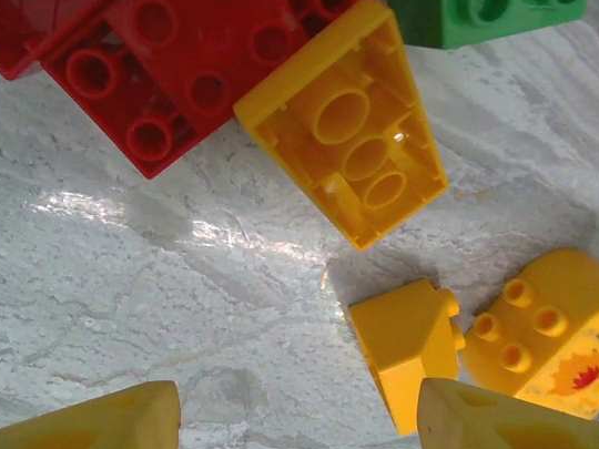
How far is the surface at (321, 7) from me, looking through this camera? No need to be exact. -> about 3 in
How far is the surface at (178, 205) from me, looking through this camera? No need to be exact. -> about 5 in
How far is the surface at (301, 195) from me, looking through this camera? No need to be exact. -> about 5 in
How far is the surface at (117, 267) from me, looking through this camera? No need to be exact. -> about 5 in
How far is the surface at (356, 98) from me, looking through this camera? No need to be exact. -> about 3 in
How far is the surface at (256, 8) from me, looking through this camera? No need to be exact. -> about 3 in
